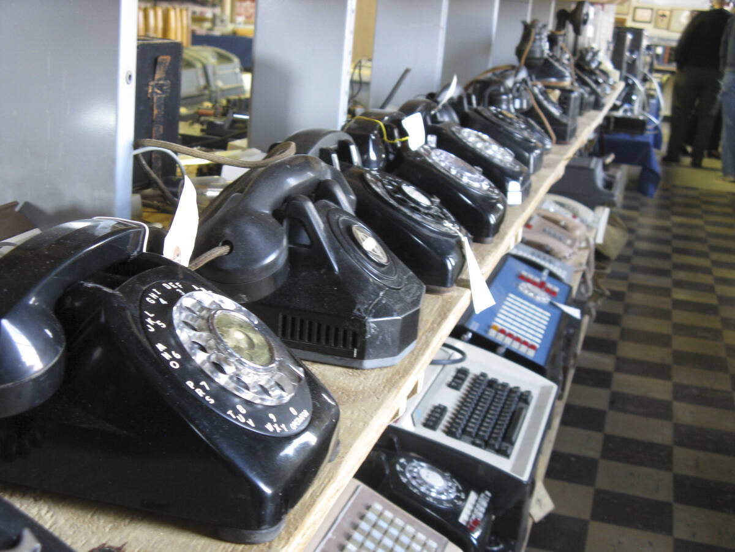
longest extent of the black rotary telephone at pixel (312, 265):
0.26 m
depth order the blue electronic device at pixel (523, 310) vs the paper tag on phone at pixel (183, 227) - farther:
the blue electronic device
